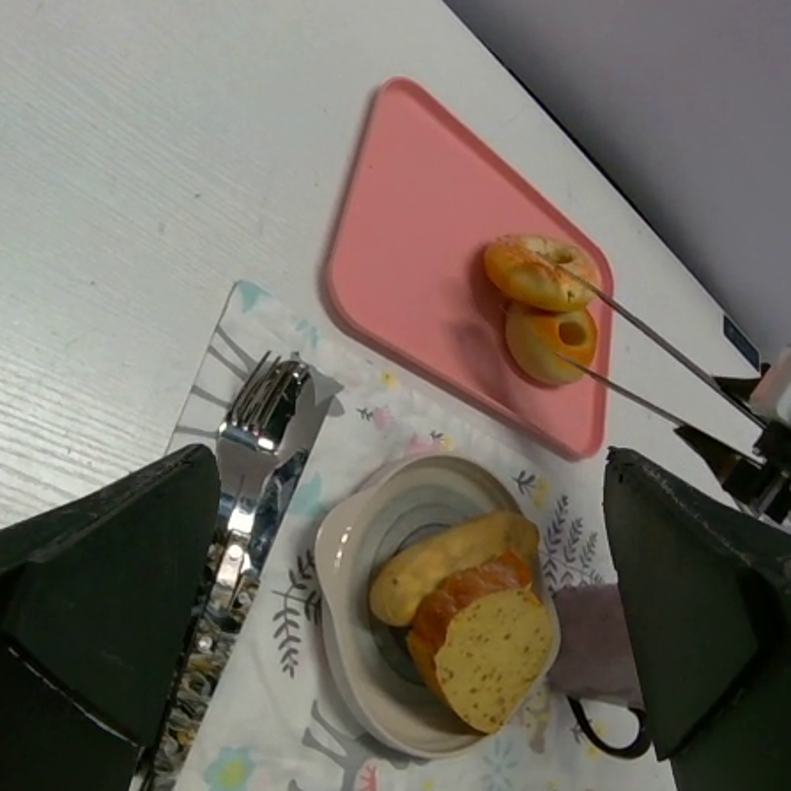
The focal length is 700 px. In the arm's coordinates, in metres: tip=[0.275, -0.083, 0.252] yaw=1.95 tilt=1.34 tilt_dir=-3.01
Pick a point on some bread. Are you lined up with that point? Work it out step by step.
Bread: pixel (475, 542)
Going straight down, the gripper lands at: (41, 548)
Gap right in the image: about 0.228 m
Gap up in the image: about 0.020 m
Image right, in the arm's axes = (cos(yaw), sin(yaw)) = (cos(1.95), sin(1.95)) = (-0.370, 0.929)
Image up, in the arm's axes = (-sin(yaw), cos(yaw)) = (-0.929, -0.370)
Move = gap right * image right + gap up * image up = 0.228 * (-0.370, 0.929) + 0.020 * (-0.929, -0.370) = (-0.103, 0.204) m
Goal = tip + move = (0.275, -0.083) + (-0.103, 0.204) = (0.172, 0.121) m
Length of the move = sqrt((-0.103)^2 + 0.204^2) = 0.229 m
Lined up (within 0.02 m)? 0.229 >= 0.02, so no
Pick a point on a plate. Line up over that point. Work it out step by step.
Plate: pixel (423, 494)
Going straight down, the gripper lands at: (41, 548)
Gap right in the image: about 0.219 m
Gap up in the image: about 0.054 m
Image right, in the arm's axes = (cos(yaw), sin(yaw)) = (cos(1.95), sin(1.95)) = (-0.370, 0.929)
Image up, in the arm's axes = (-sin(yaw), cos(yaw)) = (-0.929, -0.370)
Move = gap right * image right + gap up * image up = 0.219 * (-0.370, 0.929) + 0.054 * (-0.929, -0.370) = (-0.131, 0.183) m
Goal = tip + move = (0.275, -0.083) + (-0.131, 0.183) = (0.144, 0.100) m
Length of the move = sqrt((-0.131)^2 + 0.183^2) = 0.225 m
Lined up before the move (within 0.02 m)? 0.225 >= 0.02, so no
